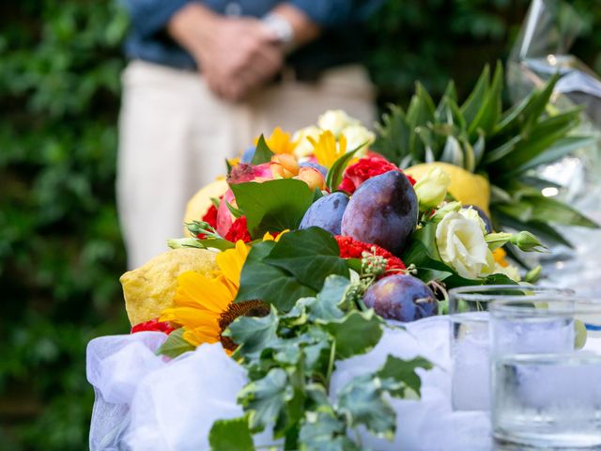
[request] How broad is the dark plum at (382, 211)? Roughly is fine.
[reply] 5 cm.
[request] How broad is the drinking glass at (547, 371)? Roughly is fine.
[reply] 6 cm.
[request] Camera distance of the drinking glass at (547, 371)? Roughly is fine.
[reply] 81 cm.
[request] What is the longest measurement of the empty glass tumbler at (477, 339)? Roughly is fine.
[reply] 8 cm.
